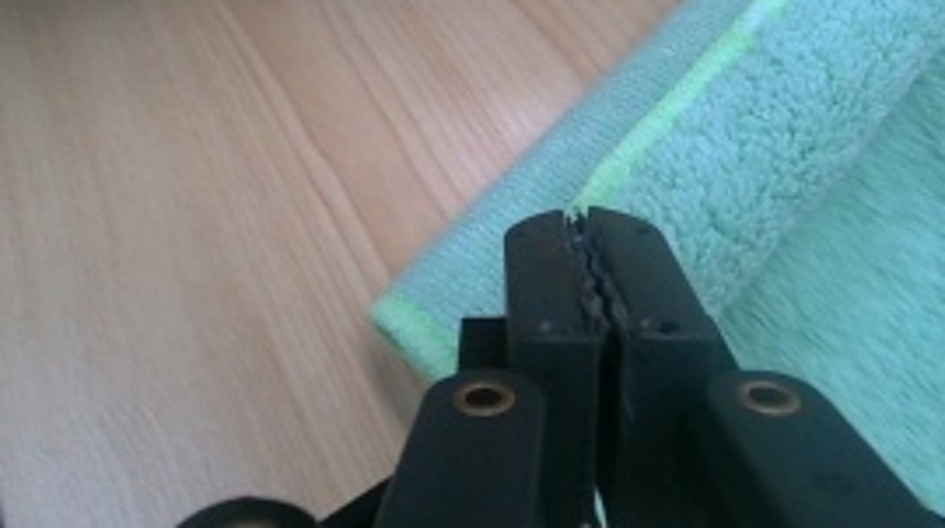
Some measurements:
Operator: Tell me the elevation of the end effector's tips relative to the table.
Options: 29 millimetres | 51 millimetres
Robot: 51 millimetres
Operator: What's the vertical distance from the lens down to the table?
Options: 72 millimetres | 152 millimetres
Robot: 152 millimetres
